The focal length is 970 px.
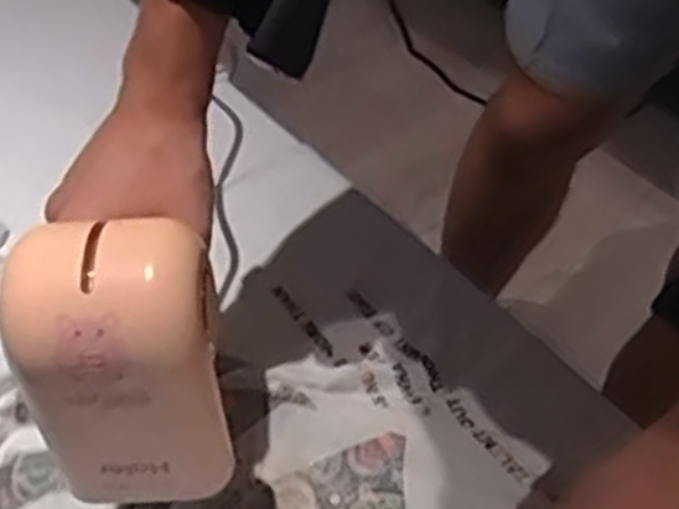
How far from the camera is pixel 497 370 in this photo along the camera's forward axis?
2.351 ft

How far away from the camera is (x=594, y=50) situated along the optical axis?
28.58 inches

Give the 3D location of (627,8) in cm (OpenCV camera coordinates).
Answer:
(20.6, -17.6, 69.4)

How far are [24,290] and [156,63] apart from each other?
133 millimetres

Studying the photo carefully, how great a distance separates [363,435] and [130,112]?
28.2 cm

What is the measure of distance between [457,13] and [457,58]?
0.08 meters

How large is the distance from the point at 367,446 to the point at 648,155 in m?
1.05

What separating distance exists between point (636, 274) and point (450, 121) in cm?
36.0

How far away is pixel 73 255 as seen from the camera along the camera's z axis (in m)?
0.42

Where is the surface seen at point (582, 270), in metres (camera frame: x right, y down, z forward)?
(0.351, 0.023, 1.399)

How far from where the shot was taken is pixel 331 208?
2.551 feet

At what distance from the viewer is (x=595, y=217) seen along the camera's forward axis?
4.700 feet

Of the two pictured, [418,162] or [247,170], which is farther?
[418,162]

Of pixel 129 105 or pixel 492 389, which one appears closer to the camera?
pixel 129 105

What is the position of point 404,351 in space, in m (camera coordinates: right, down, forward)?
(0.047, 0.070, 0.701)

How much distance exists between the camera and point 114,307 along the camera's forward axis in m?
0.41

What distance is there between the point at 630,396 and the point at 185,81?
0.56 metres

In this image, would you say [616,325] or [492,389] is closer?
[492,389]

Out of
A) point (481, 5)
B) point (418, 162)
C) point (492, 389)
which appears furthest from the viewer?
point (481, 5)

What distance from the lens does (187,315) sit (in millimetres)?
431

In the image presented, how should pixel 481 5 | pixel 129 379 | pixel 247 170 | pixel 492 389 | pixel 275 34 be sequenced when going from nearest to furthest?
pixel 129 379 < pixel 275 34 < pixel 492 389 < pixel 247 170 < pixel 481 5

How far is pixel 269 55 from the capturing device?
490 millimetres

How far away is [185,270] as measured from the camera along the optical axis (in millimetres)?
436
